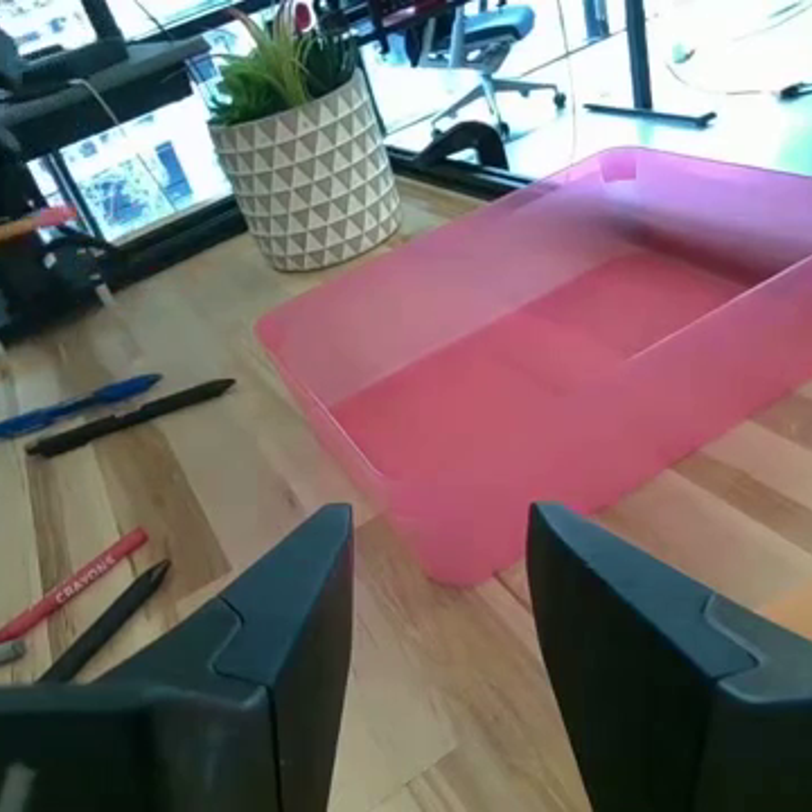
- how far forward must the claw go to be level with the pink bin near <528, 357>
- 30.4 centimetres.
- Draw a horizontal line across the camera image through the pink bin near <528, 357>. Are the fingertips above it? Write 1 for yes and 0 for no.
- 0.
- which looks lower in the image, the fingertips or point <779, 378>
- The fingertips.
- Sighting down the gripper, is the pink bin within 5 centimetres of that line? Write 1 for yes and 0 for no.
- 0
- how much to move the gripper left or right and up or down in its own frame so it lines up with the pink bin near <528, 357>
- 7.3 centimetres to the right; 6.4 centimetres down.
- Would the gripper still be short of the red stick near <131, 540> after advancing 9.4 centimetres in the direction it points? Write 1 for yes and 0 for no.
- 1
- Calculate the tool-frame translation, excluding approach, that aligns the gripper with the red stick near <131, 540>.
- 14.0 centimetres to the left; 14.1 centimetres down.
